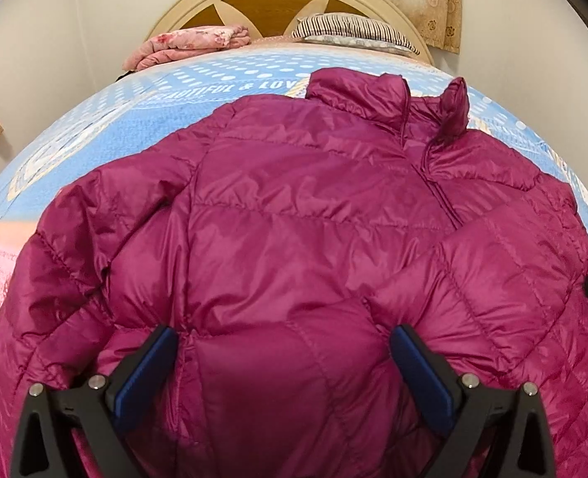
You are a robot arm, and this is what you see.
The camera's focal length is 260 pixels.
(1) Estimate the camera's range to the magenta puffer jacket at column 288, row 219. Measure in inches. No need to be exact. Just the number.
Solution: 4
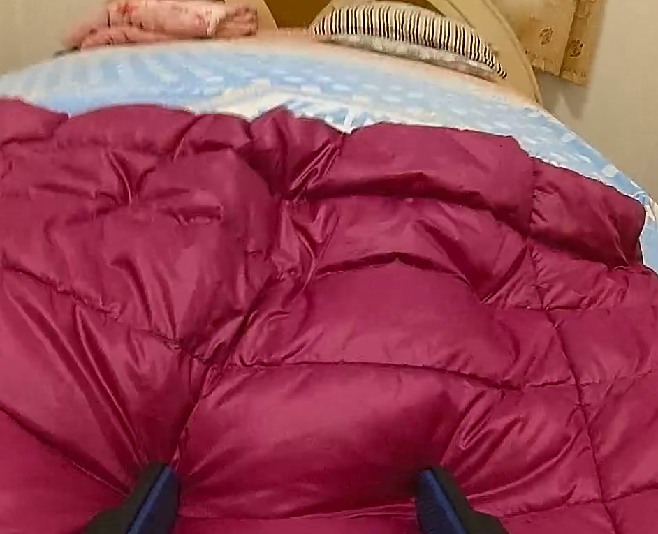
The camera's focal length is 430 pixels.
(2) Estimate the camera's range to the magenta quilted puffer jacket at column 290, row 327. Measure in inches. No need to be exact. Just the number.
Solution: 5
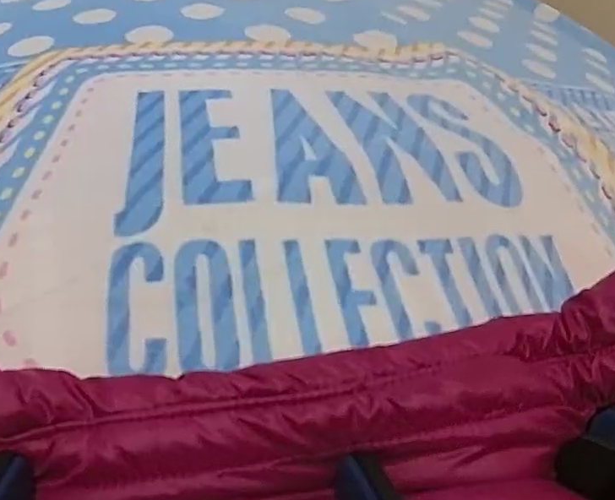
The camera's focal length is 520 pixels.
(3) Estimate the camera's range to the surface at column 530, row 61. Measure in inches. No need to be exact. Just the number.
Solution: 15
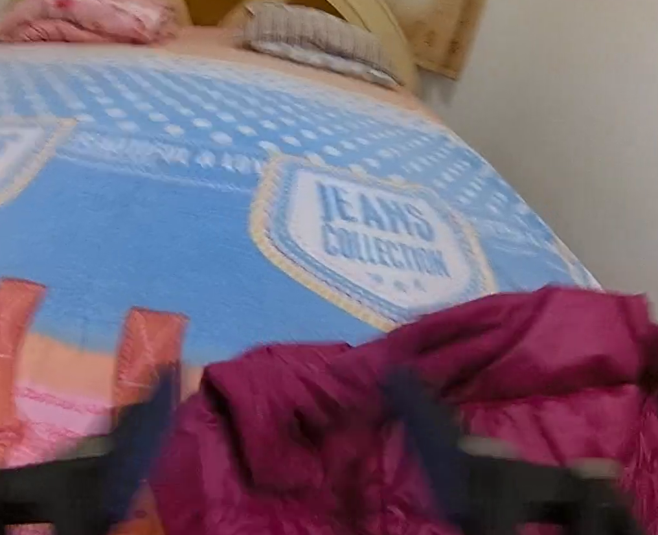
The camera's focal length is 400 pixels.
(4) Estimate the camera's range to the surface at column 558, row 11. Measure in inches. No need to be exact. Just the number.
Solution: 54
